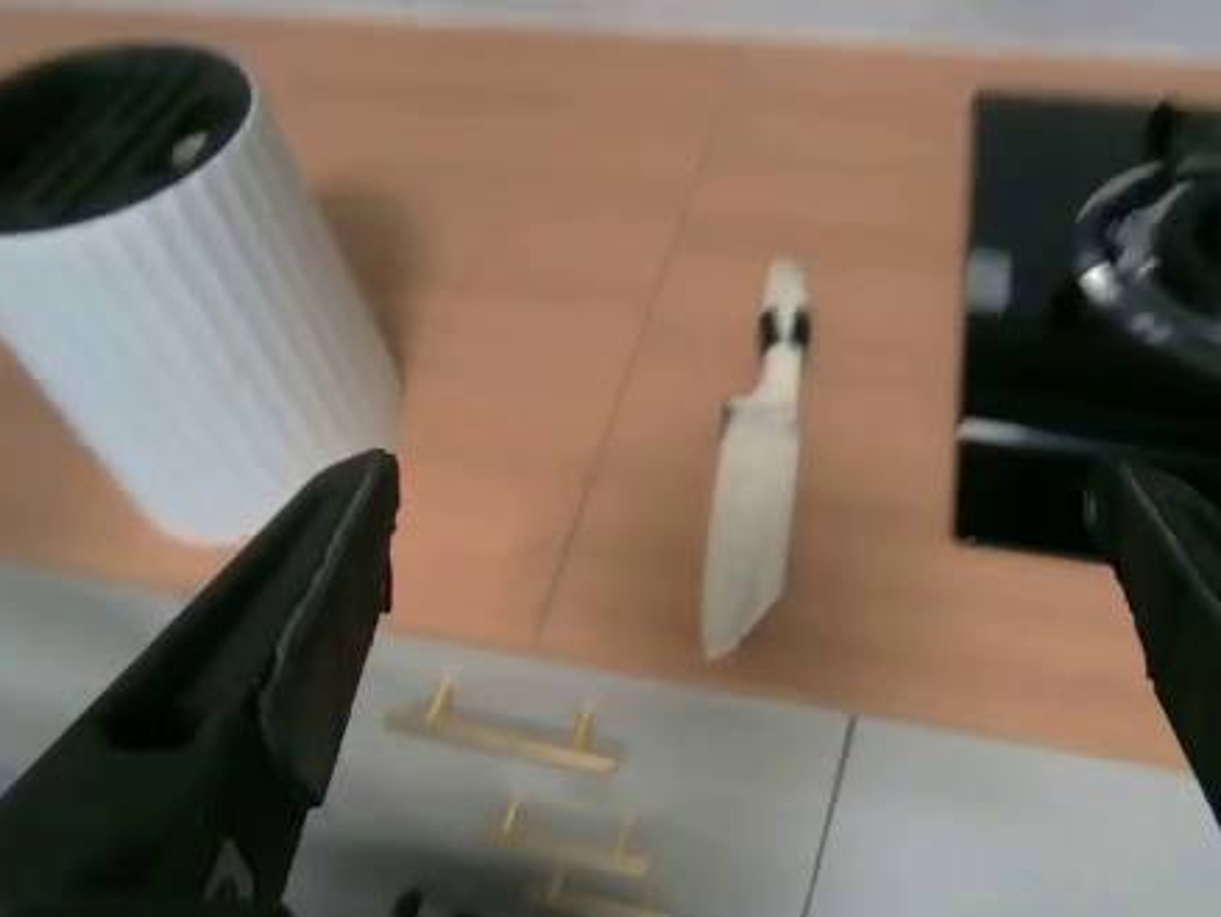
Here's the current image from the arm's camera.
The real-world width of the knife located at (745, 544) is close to 1.6 inches.
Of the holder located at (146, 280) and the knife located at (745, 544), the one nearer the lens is the holder.
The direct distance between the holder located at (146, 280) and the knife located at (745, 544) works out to 11.1 inches.
